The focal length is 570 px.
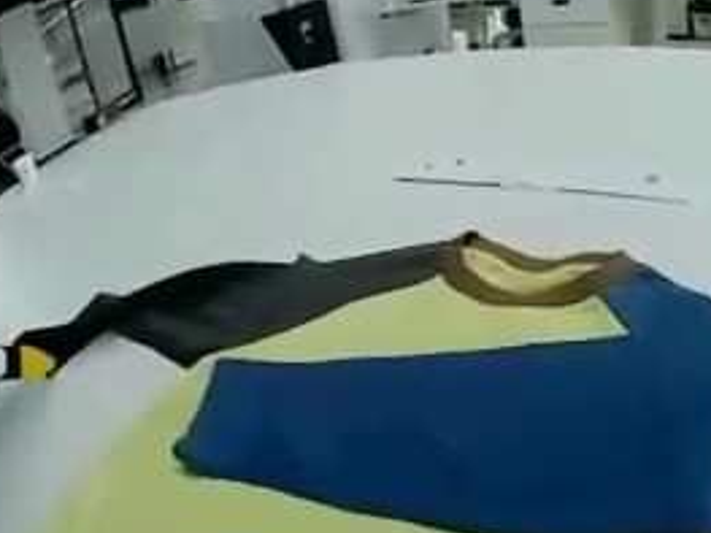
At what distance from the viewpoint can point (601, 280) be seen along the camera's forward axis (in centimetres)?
33.8

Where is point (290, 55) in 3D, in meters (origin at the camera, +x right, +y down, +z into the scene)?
(-0.360, -1.022, 2.667)

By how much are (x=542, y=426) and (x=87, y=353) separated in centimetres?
41.1

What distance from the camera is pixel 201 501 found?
11.49 inches

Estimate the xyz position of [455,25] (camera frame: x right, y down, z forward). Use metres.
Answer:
(0.526, -1.434, 3.139)

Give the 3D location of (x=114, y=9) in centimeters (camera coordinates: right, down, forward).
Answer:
(-284.6, -279.8, 552.4)

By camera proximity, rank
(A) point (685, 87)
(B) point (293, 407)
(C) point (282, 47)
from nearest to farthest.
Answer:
(B) point (293, 407) < (A) point (685, 87) < (C) point (282, 47)

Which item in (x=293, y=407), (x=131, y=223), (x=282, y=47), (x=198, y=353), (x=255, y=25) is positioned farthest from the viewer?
(x=255, y=25)

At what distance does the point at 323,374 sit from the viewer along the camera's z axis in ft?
1.138

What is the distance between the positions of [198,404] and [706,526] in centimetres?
30.3

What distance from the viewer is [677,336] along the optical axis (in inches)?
10.90

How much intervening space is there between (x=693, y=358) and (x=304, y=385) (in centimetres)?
22.6

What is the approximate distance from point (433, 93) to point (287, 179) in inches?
12.84

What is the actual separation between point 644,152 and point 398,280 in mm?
293

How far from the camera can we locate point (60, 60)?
5.266 m

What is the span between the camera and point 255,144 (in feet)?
3.002

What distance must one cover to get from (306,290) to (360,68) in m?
0.952

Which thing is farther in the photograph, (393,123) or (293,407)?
(393,123)

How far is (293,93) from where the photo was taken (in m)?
1.238

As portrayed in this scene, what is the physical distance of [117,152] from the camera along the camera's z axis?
134.2 centimetres

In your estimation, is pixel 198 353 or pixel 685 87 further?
pixel 685 87

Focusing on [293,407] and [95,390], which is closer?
[293,407]

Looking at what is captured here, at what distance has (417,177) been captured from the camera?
59.0cm
